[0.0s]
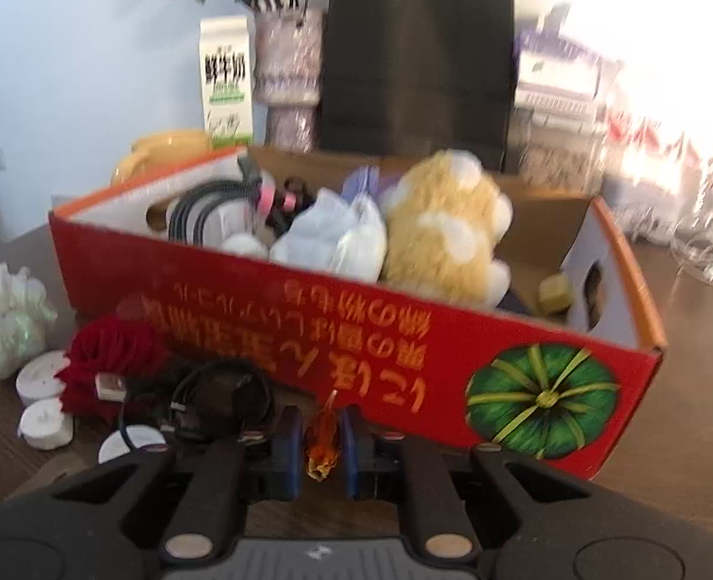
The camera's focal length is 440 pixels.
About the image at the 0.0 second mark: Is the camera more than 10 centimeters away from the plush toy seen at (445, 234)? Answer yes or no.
Yes.

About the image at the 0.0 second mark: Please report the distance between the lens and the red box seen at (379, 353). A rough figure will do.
17 centimeters.

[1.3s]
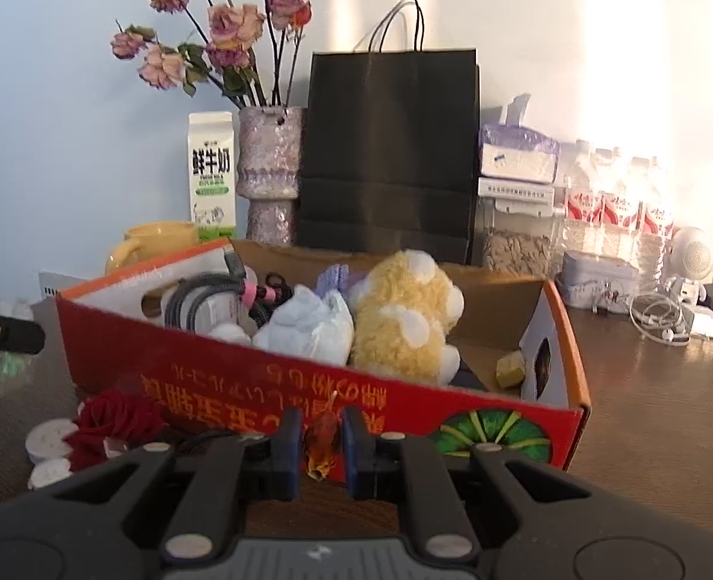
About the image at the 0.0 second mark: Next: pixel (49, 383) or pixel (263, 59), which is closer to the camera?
Pixel (49, 383).

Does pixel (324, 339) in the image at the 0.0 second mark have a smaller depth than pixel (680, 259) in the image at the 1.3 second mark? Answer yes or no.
Yes.

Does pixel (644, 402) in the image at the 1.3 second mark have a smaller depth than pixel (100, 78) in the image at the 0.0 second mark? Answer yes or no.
Yes.

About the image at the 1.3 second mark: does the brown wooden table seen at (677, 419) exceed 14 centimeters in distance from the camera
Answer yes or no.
Yes.

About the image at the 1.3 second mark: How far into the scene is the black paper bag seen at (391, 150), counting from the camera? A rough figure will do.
61 centimeters.

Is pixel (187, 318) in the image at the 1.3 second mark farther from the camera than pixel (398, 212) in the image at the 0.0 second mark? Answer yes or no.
Yes.

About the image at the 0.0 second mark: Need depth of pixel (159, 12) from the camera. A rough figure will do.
73 centimeters.

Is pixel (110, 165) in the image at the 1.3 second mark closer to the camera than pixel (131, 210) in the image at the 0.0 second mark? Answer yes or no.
No.

